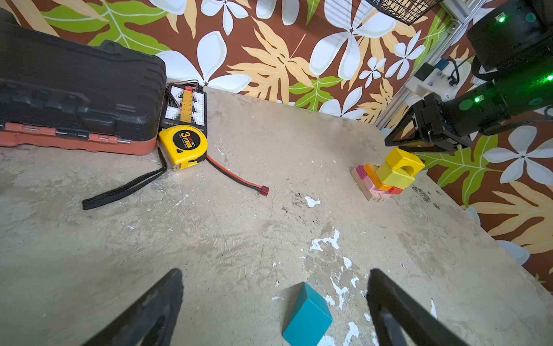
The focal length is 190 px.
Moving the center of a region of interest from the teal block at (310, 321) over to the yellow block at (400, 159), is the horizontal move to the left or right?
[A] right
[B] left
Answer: [A]
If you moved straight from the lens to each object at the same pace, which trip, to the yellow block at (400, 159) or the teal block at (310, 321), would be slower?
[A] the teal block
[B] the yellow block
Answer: [B]
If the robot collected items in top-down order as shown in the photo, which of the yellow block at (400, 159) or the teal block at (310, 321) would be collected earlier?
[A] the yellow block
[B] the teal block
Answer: [A]
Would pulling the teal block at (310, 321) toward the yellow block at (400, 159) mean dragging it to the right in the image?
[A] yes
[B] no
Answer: [A]
